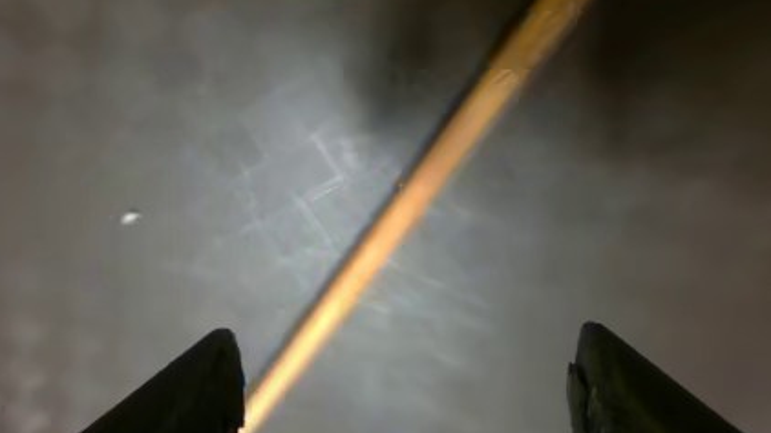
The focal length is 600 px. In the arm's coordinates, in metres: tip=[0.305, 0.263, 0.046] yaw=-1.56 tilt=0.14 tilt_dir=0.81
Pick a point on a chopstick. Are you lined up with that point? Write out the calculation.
Chopstick: at (437, 174)
Spot straight below the gripper: (419, 234)
Gap right in the image ≈ 0.004 m
Gap up in the image ≈ 0.016 m
Image right, in the arm's axes = (cos(yaw), sin(yaw)) = (cos(-1.56), sin(-1.56)) = (0.011, -1.000)
Image up, in the arm's axes = (-sin(yaw), cos(yaw)) = (1.000, 0.011)
Move = gap right × image right + gap up × image up = 0.004 × (0.011, -1.000) + 0.016 × (1.000, 0.011) = (0.016, -0.004) m
Goal = tip + move = (0.305, 0.263) + (0.016, -0.004) = (0.321, 0.259) m
Distance to move = √(0.016² + (-0.004)²) = 0.016 m
Lined up (within 0.02 m)? 0.016 < 0.02, so yes
